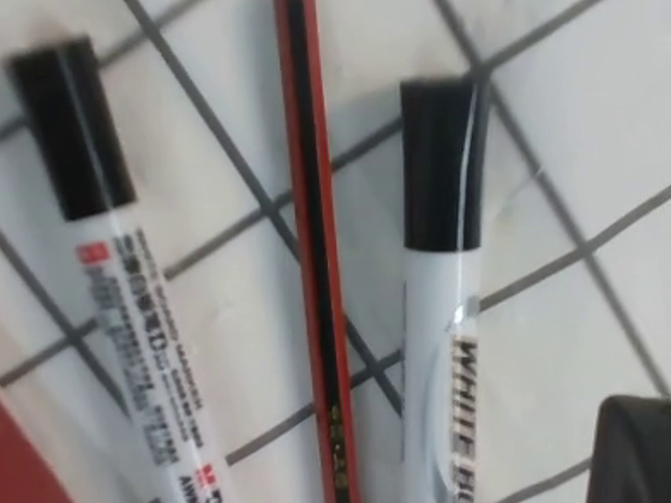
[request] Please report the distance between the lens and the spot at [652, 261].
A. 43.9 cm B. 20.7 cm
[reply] B
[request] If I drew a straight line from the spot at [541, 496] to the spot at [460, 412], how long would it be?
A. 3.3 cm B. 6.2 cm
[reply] A
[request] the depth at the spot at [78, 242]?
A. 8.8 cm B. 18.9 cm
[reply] B
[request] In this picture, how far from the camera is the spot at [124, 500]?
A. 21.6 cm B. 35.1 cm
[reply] A
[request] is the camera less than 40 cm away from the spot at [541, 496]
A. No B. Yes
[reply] B
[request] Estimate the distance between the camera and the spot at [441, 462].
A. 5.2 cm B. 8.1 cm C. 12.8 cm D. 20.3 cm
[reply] D
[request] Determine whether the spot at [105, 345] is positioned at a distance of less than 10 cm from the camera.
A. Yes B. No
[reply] B
